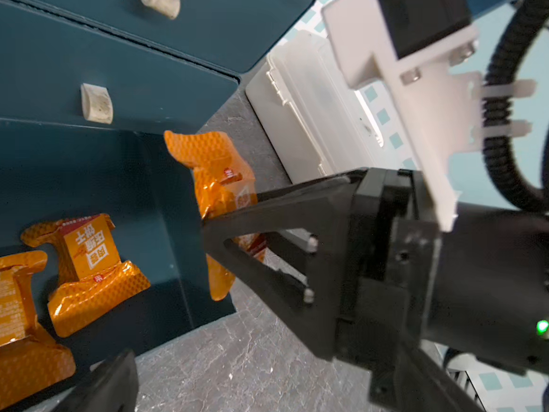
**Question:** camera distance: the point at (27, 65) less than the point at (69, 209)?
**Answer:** Yes

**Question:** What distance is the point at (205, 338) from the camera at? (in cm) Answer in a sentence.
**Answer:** In this image, the depth of the point at (205, 338) is roughly 29.2cm.

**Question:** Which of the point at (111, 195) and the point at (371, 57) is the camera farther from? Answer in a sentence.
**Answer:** From the camera's viewpoint, the farther of the point at (111, 195) and the point at (371, 57) is the point at (111, 195).

